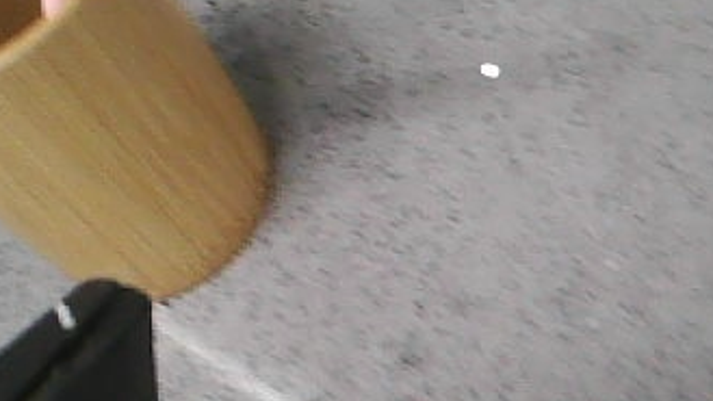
**Question:** Which side of the frame should the arm head for if it wants to avoid the tan bamboo holder at (94,124): right or left?
[A] left
[B] right
**Answer:** B

**Question:** Is the horizontal gap from the tan bamboo holder at (94,124) to the left edge bigger than half the image width?
[A] no
[B] yes
**Answer:** A

